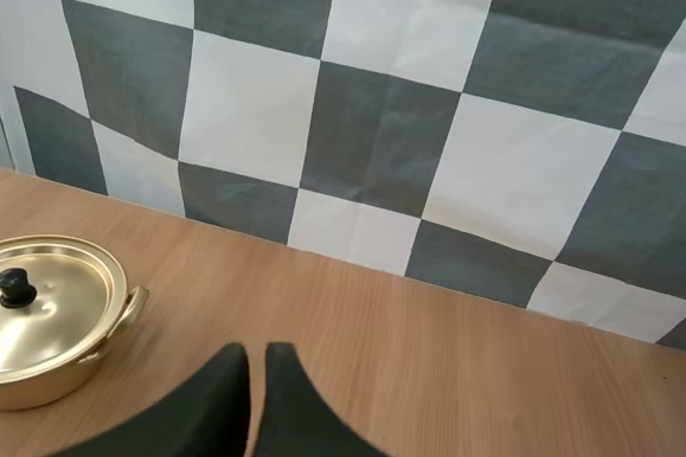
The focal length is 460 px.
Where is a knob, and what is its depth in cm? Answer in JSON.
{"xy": [18, 294], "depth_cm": 37.4}
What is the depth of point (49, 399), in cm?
38.0
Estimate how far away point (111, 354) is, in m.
0.441
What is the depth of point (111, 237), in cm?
57.1
